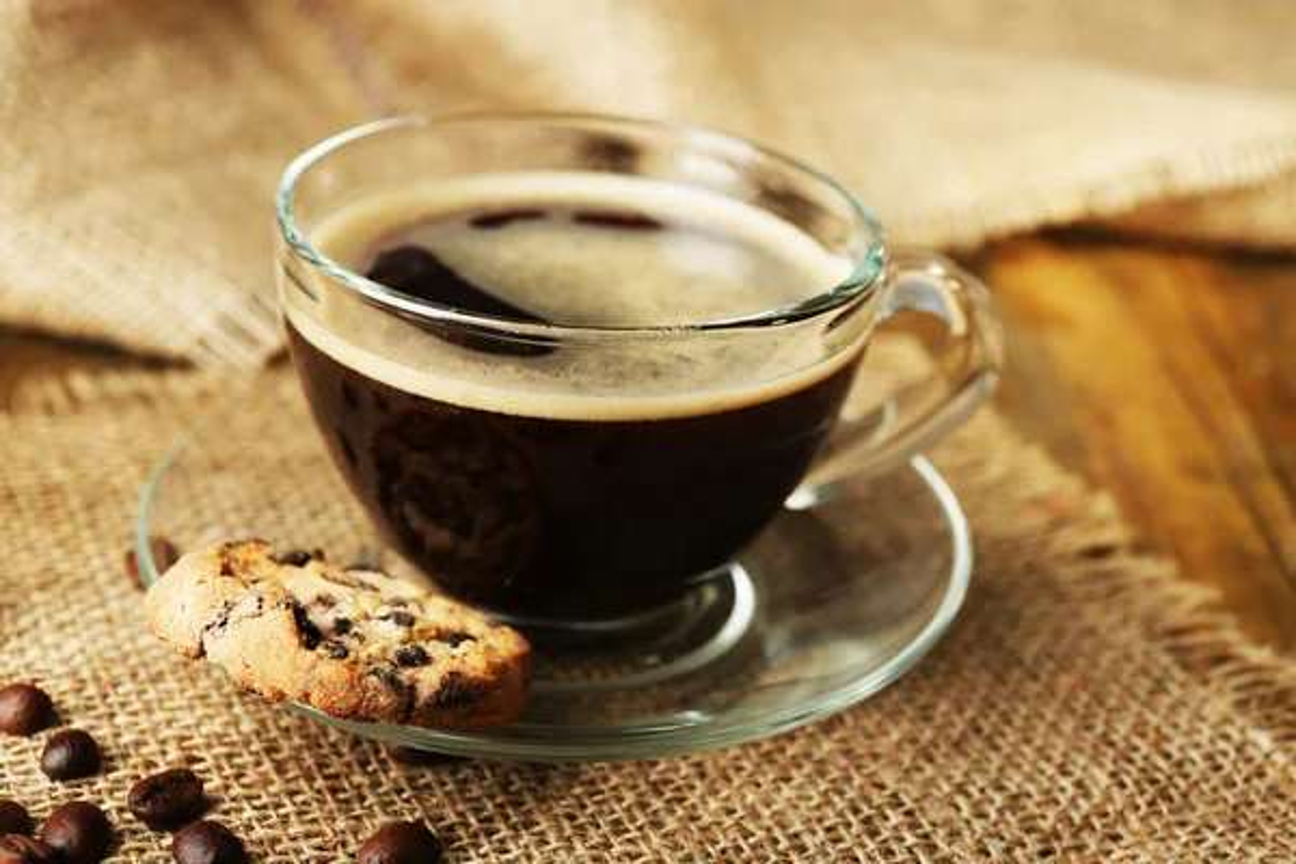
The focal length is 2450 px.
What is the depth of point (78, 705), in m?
0.39
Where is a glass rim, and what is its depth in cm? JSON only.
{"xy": [573, 331], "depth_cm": 36.2}
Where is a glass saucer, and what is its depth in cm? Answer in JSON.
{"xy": [685, 664], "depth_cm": 40.5}
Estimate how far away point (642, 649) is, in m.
0.41
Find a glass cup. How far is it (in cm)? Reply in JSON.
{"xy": [601, 405], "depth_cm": 36.9}
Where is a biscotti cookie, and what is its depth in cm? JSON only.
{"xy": [340, 636], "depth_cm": 36.7}
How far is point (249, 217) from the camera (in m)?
0.56
